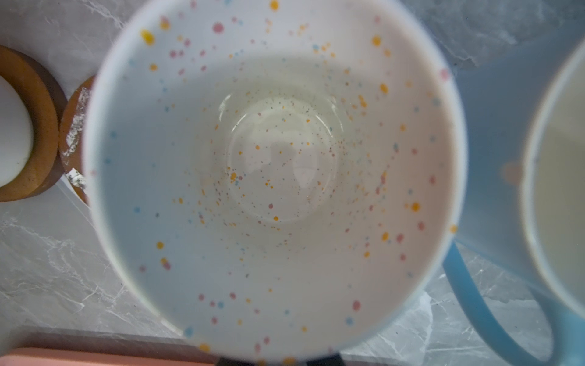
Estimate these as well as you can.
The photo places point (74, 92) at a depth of 15.9cm.
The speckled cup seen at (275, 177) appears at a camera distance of 13.7cm.
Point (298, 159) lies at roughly 13.6cm from the camera.
